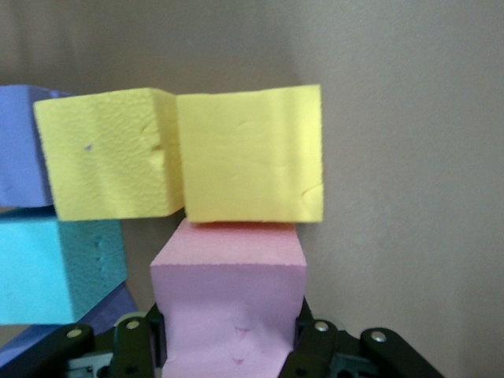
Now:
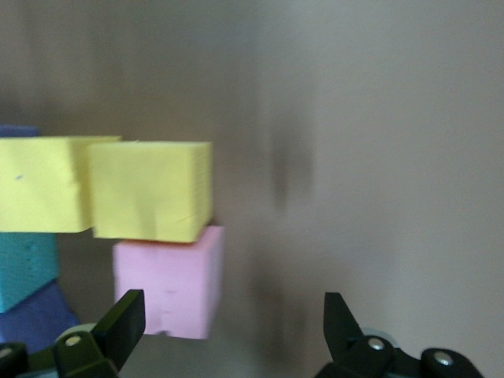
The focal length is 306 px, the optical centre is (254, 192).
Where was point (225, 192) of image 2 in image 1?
[331, 164]
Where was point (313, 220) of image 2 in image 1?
[449, 194]
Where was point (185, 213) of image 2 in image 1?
[310, 182]
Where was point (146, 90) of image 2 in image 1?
[227, 40]
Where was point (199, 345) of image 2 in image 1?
hidden
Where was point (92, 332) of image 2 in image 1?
on the gripper
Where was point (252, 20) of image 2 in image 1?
out of view
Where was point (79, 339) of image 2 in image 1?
on the gripper
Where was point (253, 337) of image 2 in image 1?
hidden
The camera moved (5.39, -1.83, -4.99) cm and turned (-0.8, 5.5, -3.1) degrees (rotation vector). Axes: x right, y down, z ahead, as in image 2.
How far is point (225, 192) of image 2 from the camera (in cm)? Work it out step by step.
Same point in image 1: (331, 164)
Lens distortion: small
Corrected for the turn = (331, 164) rotated by (0.8, -5.5, 3.1) degrees = (302, 164)
Disparity in x = 302 - 225 = 77 px
Pixels from centre = 302 - 254 = 48 px
Depth = (focal length * move right - pixels from centre * move ahead) / disparity = (306 * 5.39 - 48 * (-4.99)) / 77 = (1649.34 - (-239.52)) / 77 = 1888.86 / 77 = 24.5 cm
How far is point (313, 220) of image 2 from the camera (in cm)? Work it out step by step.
Same point in image 1: (449, 194)
Lens distortion: small
Corrected for the turn = (449, 194) rotated by (0.8, -5.5, 3.1) degrees = (410, 199)
Disparity in x = 410 - 313 = 97 px
Pixels from centre = 410 - 254 = 156 px
Depth = (focal length * move right - pixels from centre * move ahead) / disparity = (306 * 5.39 - 156 * (-4.99)) / 97 = (1649.34 - (-778.44)) / 97 = 2427.78 / 97 = 25.0 cm
